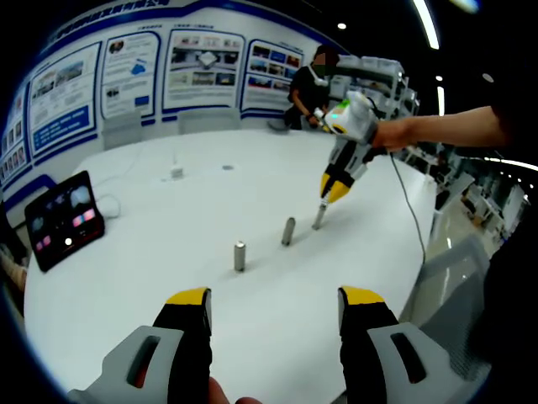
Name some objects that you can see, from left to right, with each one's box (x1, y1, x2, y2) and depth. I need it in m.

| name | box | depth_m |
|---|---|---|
| grey mesh chair | [177, 108, 241, 135] | 0.914 |
| white poster board | [241, 40, 303, 111] | 1.933 |
| small white box | [330, 75, 351, 99] | 2.169 |

